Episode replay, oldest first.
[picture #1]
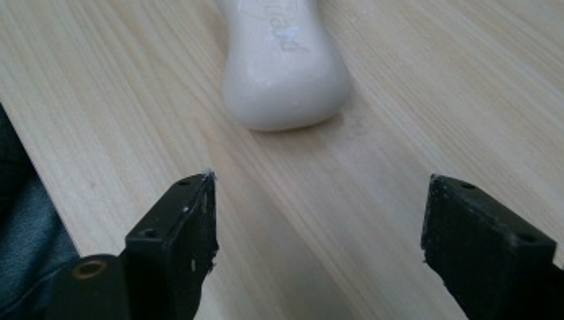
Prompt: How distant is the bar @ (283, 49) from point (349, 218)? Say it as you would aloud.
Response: seven centimetres

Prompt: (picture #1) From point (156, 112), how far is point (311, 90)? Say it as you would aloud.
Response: seven centimetres

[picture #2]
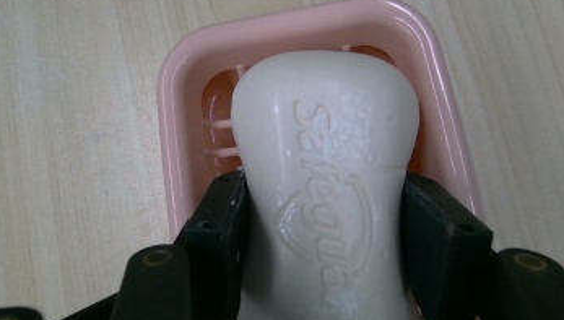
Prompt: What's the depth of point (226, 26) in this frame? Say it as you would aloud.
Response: eleven centimetres

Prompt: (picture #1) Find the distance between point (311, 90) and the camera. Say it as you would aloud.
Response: thirteen centimetres

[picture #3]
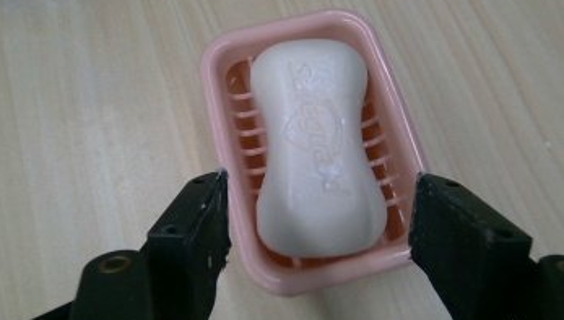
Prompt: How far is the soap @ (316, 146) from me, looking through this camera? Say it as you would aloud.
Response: thirteen centimetres

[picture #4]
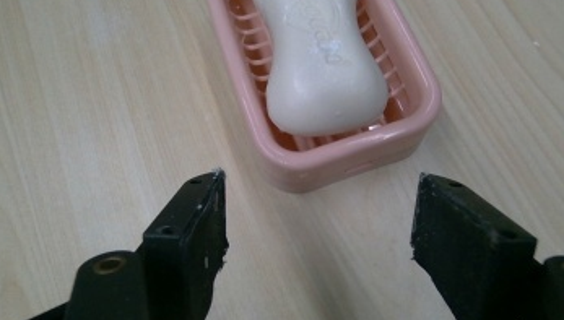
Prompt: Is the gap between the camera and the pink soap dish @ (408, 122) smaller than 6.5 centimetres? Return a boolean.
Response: false

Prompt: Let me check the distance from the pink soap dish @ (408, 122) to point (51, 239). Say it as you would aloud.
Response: eighteen centimetres

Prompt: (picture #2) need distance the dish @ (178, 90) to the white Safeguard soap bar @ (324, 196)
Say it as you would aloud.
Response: six centimetres

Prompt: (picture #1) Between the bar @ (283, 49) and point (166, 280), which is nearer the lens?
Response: point (166, 280)

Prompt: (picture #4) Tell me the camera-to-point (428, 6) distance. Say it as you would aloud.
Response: twenty-one centimetres

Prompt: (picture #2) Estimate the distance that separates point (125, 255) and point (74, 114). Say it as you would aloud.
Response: six centimetres

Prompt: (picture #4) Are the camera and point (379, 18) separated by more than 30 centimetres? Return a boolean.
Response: false

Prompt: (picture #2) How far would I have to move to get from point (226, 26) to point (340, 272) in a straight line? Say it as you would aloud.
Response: eight centimetres

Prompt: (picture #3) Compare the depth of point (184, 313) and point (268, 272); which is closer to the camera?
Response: point (184, 313)

